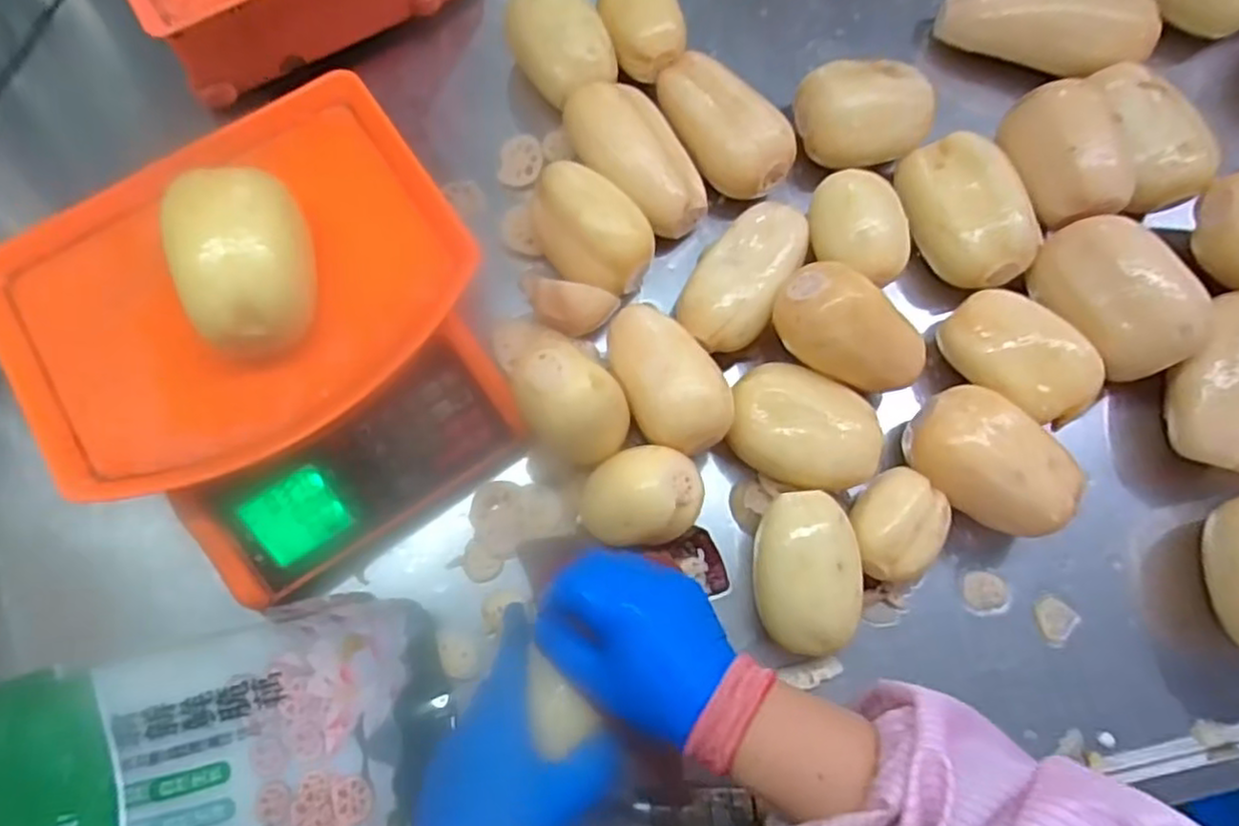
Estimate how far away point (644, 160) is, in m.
0.550
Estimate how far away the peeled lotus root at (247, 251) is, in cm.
42.8
